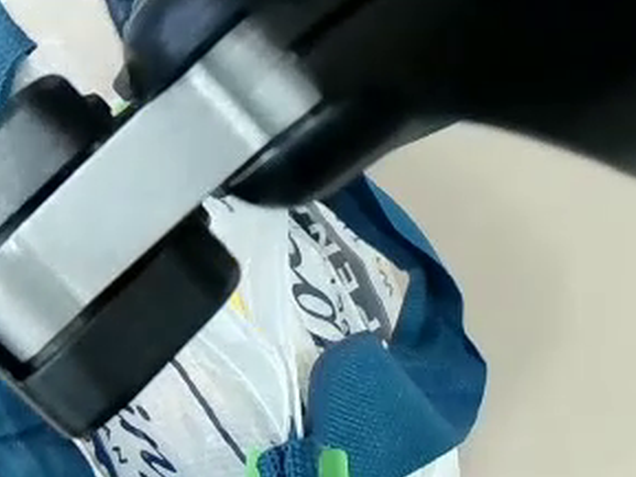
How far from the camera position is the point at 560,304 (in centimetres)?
43.9

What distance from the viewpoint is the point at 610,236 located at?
44.8 cm

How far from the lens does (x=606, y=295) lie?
44.4cm

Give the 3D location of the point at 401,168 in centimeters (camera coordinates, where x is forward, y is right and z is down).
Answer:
(43.1, 4.5, -3.8)

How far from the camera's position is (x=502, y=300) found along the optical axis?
43.3 centimetres

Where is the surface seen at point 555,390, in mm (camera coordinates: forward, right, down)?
(434, 135, 86)

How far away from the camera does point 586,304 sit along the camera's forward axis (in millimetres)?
441

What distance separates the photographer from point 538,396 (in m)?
0.432

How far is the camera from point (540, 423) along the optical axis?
0.431 m

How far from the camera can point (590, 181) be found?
0.449m
